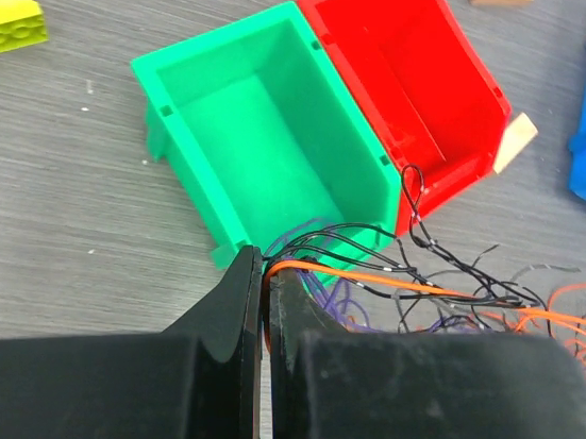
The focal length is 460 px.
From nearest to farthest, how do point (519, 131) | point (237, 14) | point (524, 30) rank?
point (237, 14), point (519, 131), point (524, 30)

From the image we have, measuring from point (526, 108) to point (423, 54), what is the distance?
15.9 cm

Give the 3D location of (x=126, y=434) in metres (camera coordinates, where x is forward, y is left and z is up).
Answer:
(0.037, 0.014, -0.018)

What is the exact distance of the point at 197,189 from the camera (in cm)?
30.2

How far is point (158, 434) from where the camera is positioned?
38mm

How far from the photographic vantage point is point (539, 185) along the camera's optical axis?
1.501 ft

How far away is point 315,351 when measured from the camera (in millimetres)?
42

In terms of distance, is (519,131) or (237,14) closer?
(237,14)

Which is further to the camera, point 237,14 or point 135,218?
point 237,14

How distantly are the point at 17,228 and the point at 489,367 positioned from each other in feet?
1.037

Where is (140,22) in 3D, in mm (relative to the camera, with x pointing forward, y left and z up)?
(346, 117, 151)

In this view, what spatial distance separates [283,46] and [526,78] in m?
0.296

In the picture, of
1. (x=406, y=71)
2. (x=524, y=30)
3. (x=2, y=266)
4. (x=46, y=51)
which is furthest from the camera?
(x=524, y=30)

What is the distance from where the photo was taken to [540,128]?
474 mm

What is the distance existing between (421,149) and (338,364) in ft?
1.291

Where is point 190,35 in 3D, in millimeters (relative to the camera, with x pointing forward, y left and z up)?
(359, 81, 146)

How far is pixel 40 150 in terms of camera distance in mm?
303

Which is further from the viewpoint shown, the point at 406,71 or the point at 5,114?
the point at 406,71

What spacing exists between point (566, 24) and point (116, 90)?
1.616 ft

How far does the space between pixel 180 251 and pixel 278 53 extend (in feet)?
0.521

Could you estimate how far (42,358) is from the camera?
1.63 inches

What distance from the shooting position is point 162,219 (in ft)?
1.061

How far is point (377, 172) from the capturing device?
307 millimetres
